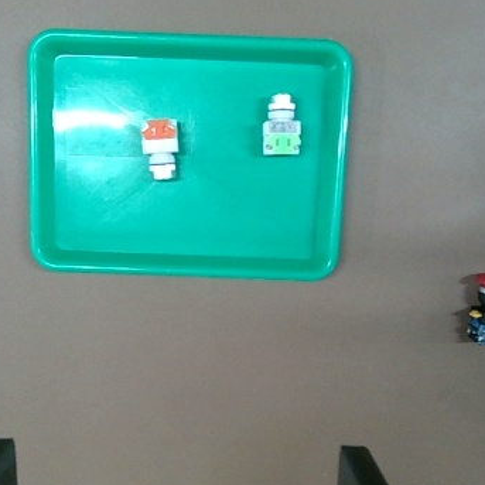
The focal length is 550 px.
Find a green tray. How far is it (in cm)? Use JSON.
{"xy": [246, 214], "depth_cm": 61.7}
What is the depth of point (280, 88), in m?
0.59
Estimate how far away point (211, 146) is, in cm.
60.4
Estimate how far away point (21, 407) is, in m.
0.66
